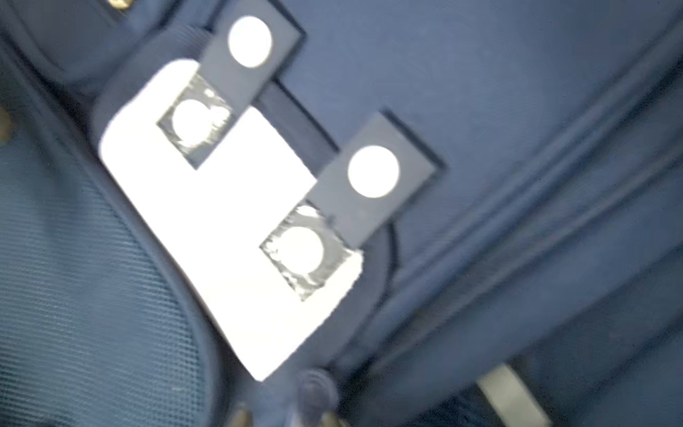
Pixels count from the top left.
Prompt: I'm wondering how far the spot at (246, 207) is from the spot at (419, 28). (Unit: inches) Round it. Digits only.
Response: 3

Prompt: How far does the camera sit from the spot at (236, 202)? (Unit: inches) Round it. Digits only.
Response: 5

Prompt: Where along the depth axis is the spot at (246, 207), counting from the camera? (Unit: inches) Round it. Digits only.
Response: 5

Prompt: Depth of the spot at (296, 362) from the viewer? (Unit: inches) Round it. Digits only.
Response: 5

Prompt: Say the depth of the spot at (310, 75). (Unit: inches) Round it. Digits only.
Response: 5

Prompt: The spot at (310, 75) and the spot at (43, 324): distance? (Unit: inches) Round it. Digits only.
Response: 6

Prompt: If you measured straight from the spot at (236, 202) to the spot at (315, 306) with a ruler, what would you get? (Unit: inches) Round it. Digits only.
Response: 2

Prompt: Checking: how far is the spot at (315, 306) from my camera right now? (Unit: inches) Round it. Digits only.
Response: 5

